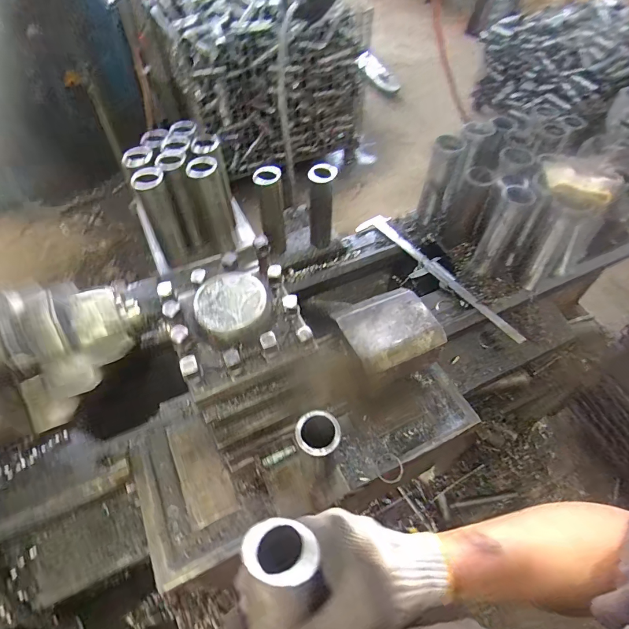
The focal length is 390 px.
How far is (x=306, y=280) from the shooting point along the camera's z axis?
30.42 inches

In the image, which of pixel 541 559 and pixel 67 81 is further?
pixel 67 81

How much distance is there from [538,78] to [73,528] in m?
2.66

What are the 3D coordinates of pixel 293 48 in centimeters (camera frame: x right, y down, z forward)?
(-9.5, -123.3, 181.9)

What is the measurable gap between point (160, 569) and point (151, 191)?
0.50 metres

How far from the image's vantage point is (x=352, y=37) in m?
1.84

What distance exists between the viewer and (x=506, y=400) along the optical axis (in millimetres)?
976

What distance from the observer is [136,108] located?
1.93 m

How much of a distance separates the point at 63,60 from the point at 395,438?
2027 mm

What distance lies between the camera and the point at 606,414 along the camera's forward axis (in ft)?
4.10

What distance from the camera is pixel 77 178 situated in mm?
1995

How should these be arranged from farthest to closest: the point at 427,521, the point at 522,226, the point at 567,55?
1. the point at 567,55
2. the point at 427,521
3. the point at 522,226

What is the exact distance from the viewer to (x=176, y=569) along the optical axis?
1.560 ft

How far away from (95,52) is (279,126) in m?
0.84

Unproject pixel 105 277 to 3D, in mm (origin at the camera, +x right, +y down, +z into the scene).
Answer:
(-976, -174, 1834)

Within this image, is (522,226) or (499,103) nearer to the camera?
(522,226)

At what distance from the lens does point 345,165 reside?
234.3 centimetres

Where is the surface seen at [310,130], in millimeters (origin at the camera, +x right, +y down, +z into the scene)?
(-20, -980, 2089)

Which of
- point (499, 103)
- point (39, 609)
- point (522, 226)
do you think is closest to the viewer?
point (39, 609)

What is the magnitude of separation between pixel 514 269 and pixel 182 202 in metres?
0.64

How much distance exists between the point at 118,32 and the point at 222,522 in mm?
2053

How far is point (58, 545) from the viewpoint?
566mm

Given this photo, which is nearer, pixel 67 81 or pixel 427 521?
pixel 427 521
